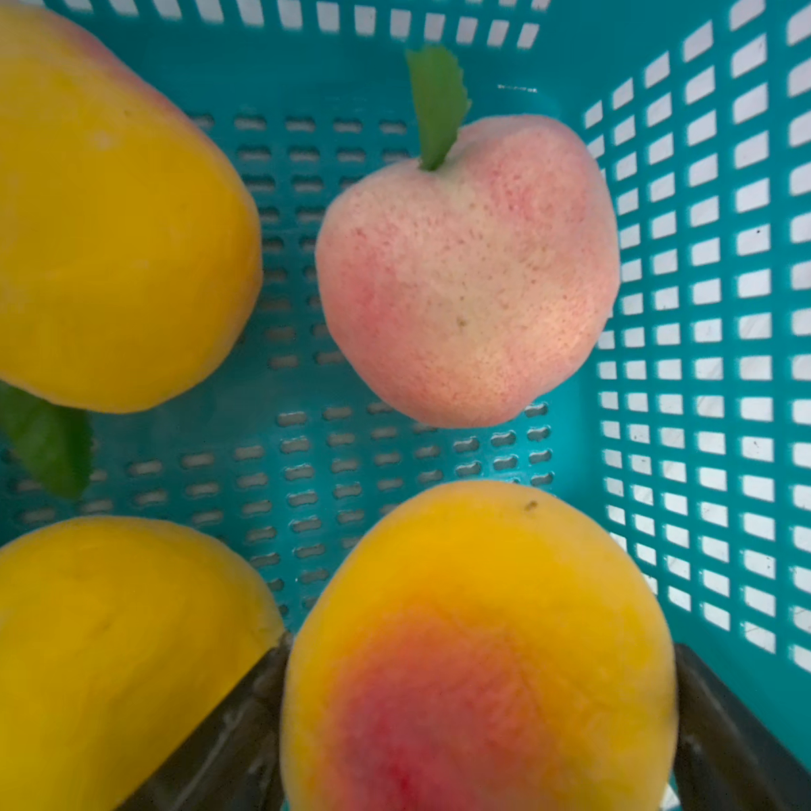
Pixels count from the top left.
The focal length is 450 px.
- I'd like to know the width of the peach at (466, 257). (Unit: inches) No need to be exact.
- 3 inches, roughly.
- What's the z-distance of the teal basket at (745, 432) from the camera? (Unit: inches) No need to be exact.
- Somewhere near 5 inches.
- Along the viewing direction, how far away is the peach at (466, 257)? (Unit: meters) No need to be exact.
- The camera is 0.09 meters from the peach at (466, 257).
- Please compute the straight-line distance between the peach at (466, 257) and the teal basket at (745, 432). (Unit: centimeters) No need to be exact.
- Somewhere around 9 centimeters.
